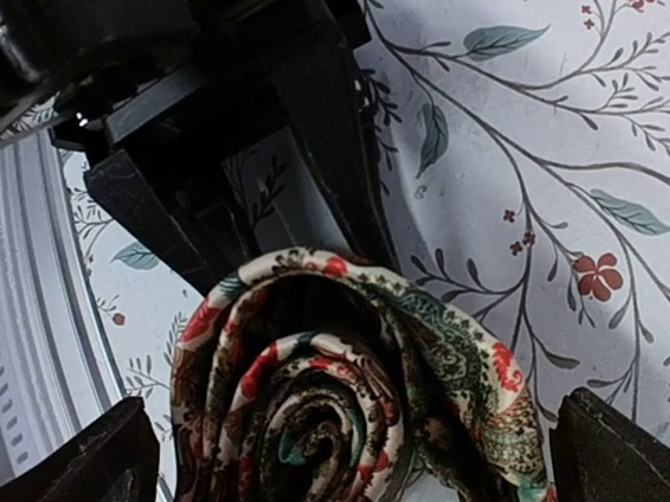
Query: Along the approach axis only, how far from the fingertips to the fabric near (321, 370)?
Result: To be level with the fabric near (321, 370), the gripper must still advance 8 mm.
